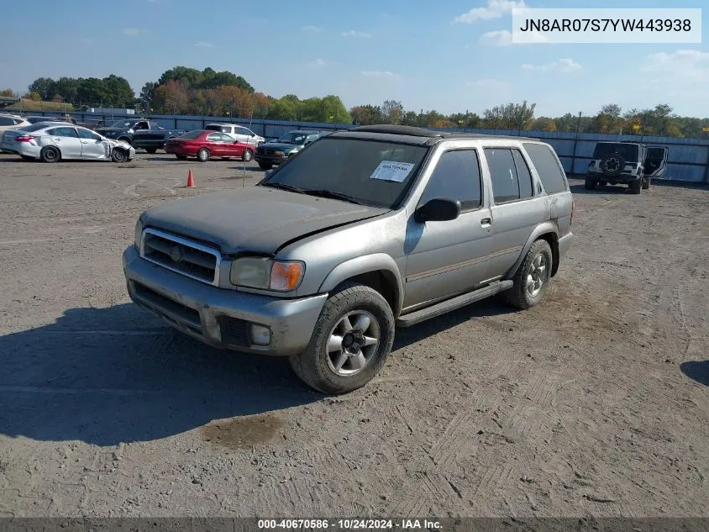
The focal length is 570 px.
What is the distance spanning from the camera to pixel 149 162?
75.0 feet

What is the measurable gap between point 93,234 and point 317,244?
6481 mm

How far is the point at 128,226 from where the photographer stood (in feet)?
32.2

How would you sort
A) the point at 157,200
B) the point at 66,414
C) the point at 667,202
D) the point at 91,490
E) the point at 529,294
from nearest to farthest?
the point at 91,490 < the point at 66,414 < the point at 529,294 < the point at 157,200 < the point at 667,202

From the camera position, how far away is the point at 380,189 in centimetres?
474

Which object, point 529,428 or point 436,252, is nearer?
point 529,428

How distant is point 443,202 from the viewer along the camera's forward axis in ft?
14.6

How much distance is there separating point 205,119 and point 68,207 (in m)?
33.6

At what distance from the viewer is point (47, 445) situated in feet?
11.1

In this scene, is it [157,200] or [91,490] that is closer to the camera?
[91,490]

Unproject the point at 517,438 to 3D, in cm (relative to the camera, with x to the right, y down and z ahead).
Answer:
(108, 114, 381)

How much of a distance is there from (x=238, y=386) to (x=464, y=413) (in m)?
1.67

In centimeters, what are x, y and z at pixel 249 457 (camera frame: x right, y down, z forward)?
(-63, 114, 341)

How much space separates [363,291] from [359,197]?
0.96 meters

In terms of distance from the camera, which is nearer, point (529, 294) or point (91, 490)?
point (91, 490)

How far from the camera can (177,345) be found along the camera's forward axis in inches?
191

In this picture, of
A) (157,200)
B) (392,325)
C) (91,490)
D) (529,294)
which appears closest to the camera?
(91,490)

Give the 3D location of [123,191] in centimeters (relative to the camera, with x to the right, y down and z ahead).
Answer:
(-566, -184, 1407)

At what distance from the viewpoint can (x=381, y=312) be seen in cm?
427

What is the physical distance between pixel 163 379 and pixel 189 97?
79328 mm

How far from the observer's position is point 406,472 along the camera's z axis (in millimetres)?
3358

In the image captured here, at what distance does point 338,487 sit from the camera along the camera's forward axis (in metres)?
3.18

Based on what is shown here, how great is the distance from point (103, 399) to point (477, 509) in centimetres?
256
